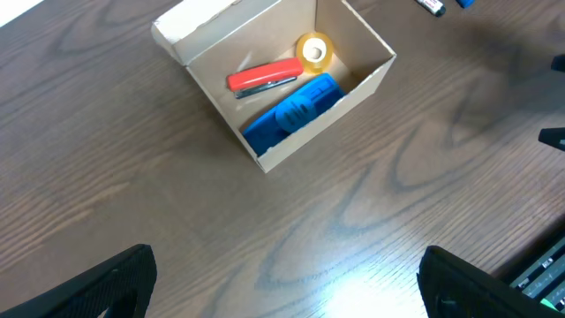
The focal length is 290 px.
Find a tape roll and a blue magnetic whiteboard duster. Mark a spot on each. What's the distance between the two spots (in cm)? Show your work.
Tape roll: at (314, 48), depth ≈ 40.5 cm
Blue magnetic whiteboard duster: at (312, 100), depth ≈ 37.6 cm
Offset across the image ≈ 8.0 cm
Depth offset = 40.5 - 37.6 = 2.9 cm
Total distance = √(offset across the image² + depth offset²) = √(8.0² + 2.9²) = 8.5 cm
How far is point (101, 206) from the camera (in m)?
0.390
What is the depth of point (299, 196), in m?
0.379
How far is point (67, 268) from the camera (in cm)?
37.5
